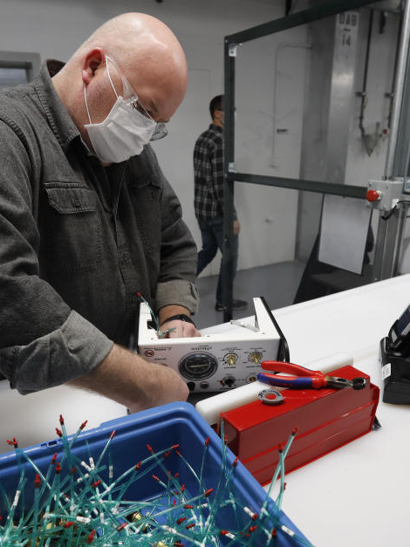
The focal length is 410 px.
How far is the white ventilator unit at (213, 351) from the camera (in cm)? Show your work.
Edge pixels: (137, 351), (287, 344)
Real size ≈ 23.9 cm
Apparent size = sqrt((287 - 137)^2 + (351 - 344)^2) = 150 px
Distance = focal length * real size / apparent size = 410 * 23.9 / 150 = 65.3 cm
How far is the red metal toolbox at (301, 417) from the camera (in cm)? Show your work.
Edge pixels: (230, 450), (380, 389)
Real size ≈ 22.1 cm
Apparent size = sqrt((380 - 230)^2 + (450 - 389)^2) = 162 px
Distance = focal length * real size / apparent size = 410 * 22.1 / 162 = 55.9 cm
